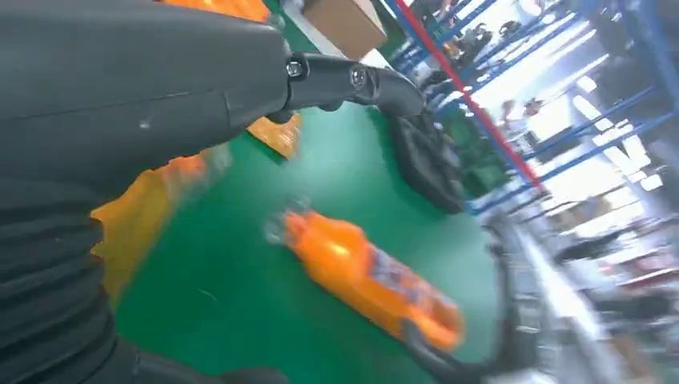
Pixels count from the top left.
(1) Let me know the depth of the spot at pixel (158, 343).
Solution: 8.9 in
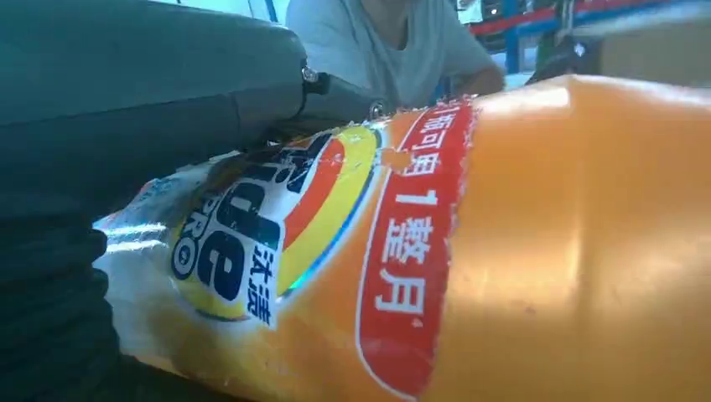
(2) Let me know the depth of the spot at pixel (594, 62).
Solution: 21.9 in
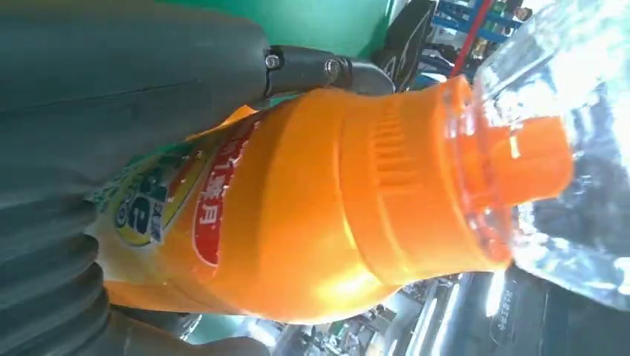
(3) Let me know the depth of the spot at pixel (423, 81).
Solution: 88.9 in
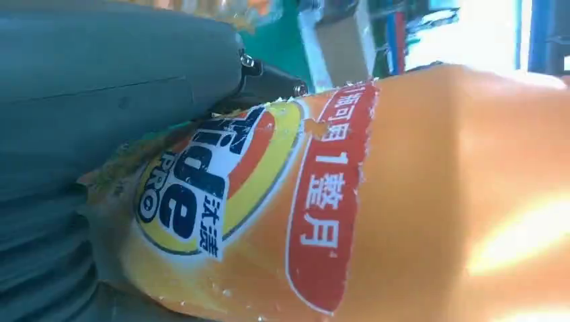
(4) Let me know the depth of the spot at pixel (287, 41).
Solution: 24.4 in
